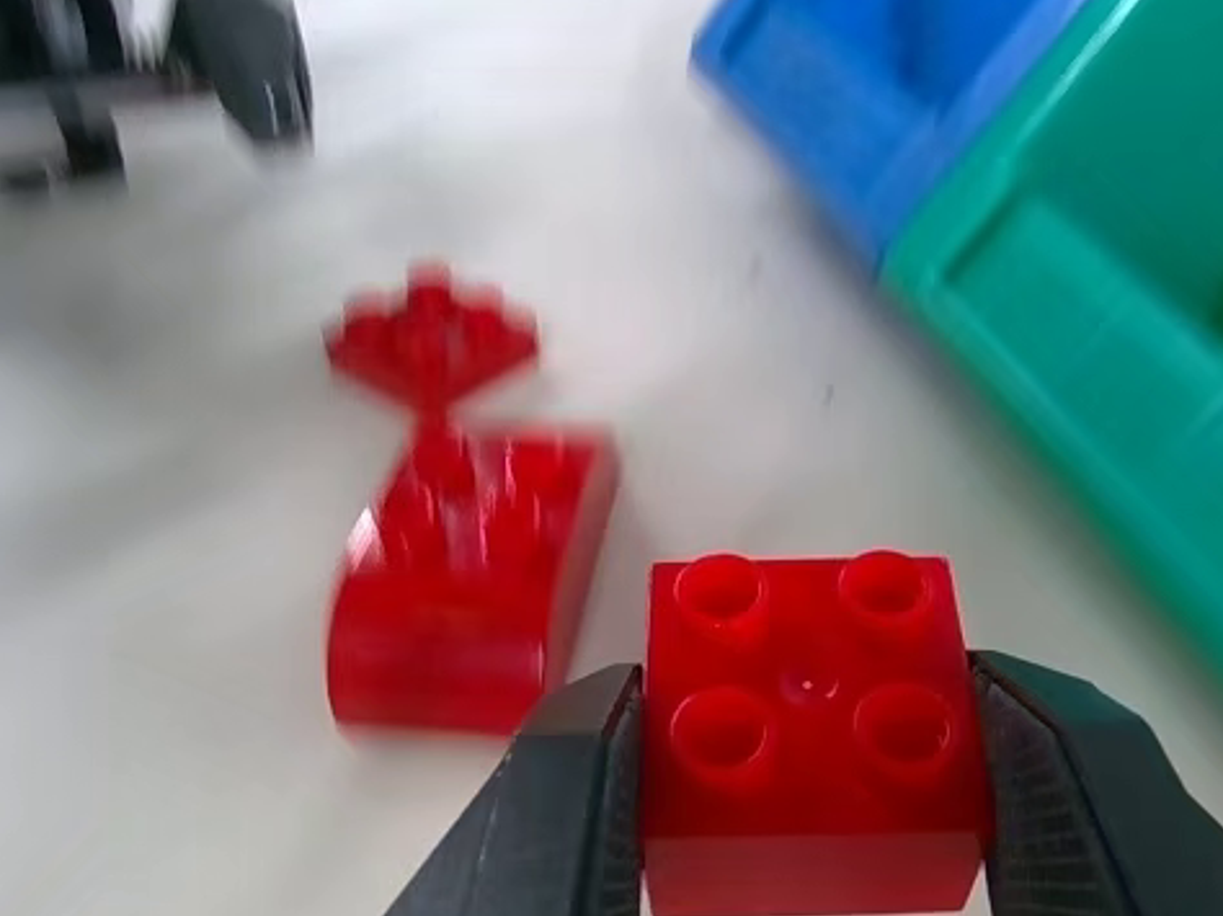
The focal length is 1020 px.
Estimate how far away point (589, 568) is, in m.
0.177
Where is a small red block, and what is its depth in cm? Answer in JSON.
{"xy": [814, 731], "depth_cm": 9.1}
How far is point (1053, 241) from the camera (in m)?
0.166
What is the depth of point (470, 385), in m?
0.211
